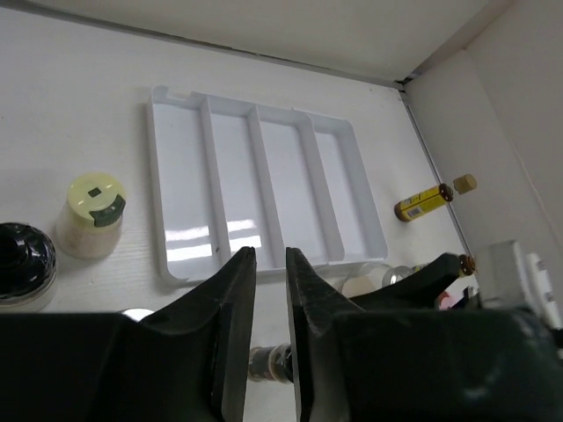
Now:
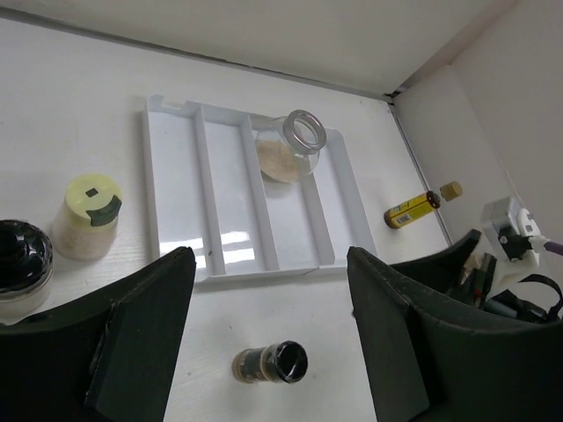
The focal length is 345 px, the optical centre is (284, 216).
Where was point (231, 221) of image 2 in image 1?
[239, 217]
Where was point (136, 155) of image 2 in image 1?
[141, 149]
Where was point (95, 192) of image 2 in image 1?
[98, 191]
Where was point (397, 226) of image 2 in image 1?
[407, 219]
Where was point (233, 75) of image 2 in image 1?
[240, 63]
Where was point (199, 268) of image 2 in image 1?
[206, 265]
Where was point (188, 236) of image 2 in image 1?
[195, 232]
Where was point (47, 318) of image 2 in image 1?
on the gripper
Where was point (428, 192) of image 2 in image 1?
[441, 185]
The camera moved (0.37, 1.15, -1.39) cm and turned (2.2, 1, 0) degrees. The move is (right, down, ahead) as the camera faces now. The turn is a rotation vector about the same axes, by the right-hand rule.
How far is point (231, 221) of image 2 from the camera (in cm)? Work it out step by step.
Same point in image 1: (239, 217)
Lens distortion: small
Without the rotation = (239, 217) rotated by (-2.2, -1, 0) degrees = (233, 230)
Shift in y = 230 - 221 = 9 px, too small to triangulate
Estimated depth: about 49.8 cm
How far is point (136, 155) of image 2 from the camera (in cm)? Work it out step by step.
Same point in image 1: (141, 149)
Lens distortion: small
Without the rotation = (141, 149) rotated by (-2.2, -1, 0) degrees = (135, 162)
Shift in y = 162 - 155 = 7 px, too small to triangulate
Estimated depth: about 46.0 cm
